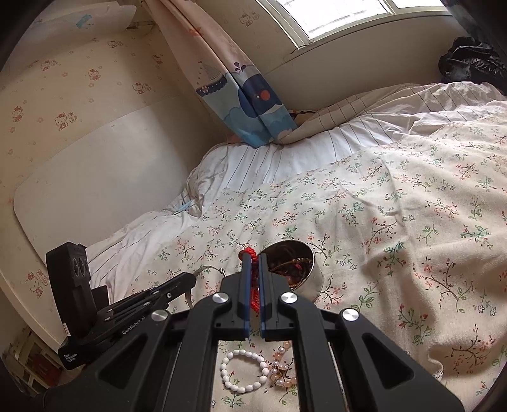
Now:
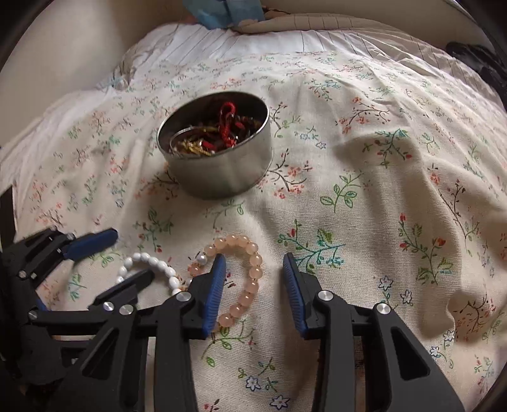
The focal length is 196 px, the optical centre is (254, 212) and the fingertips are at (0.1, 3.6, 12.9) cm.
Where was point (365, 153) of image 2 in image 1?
[379, 268]
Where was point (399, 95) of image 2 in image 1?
[405, 198]
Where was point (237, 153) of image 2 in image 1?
[300, 289]
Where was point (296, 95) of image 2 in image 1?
[334, 224]
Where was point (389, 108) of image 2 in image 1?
[396, 218]
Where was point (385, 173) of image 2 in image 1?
[390, 280]
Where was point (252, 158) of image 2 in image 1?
[309, 289]
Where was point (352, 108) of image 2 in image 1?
[371, 229]
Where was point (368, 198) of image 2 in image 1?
[381, 299]
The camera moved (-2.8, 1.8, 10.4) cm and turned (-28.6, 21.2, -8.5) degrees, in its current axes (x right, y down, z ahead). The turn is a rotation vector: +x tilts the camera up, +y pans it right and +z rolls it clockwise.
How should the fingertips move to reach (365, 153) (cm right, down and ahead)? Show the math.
Match in image 1: (379, 268)
Lens distortion: too large to triangulate
Depth by eye ≈ 13.5 cm
Right of the camera ≈ 9.0 cm
Down from the camera ≈ -4.8 cm
From the fingertips = (right, down, depth) - fingertips = (9.0, -4.8, 13.5) - (0.1, 3.6, 12.9) = (8.9, -8.4, 0.6) cm
Between the fingers? no
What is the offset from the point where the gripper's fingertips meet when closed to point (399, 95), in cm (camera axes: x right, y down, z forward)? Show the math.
Match in image 1: (405, 198)
Lens distortion: too large to triangulate
Depth by eye ≈ 14.3 cm
Right of the camera ≈ 16.3 cm
Down from the camera ≈ -13.3 cm
From the fingertips = (right, down, depth) - fingertips = (16.3, -13.3, 14.3) - (0.1, 3.6, 12.9) = (16.2, -16.9, 1.4) cm
Between the fingers? no
